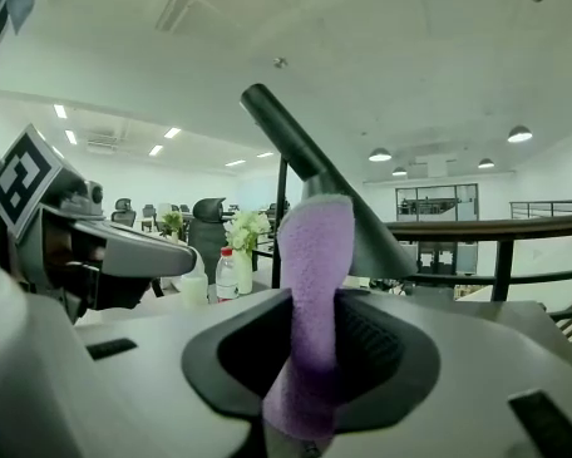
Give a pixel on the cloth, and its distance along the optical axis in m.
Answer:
(314, 304), 0.102 m

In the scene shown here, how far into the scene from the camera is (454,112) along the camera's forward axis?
275.1 centimetres

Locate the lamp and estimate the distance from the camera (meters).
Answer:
(314,162), 0.202 meters

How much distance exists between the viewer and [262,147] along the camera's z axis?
3.295 m

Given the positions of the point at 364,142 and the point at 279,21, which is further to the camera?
the point at 364,142

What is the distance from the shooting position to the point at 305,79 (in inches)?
104.55

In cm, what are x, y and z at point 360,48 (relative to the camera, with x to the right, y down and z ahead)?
(105.0, -268.2, 188.3)

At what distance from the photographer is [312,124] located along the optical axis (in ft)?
12.466

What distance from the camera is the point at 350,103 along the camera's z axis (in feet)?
10.399

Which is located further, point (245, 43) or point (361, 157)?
point (361, 157)

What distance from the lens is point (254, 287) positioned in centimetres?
80.8

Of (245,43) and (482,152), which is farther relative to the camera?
(482,152)

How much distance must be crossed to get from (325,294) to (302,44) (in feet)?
10.742

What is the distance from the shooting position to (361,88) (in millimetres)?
2718

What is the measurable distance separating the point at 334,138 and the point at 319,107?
1.086 metres

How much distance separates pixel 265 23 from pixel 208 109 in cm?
146.8

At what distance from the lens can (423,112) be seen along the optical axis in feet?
9.970

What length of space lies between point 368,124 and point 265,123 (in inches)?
187.38

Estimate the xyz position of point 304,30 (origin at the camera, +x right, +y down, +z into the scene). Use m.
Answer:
(0.149, -2.671, 1.714)
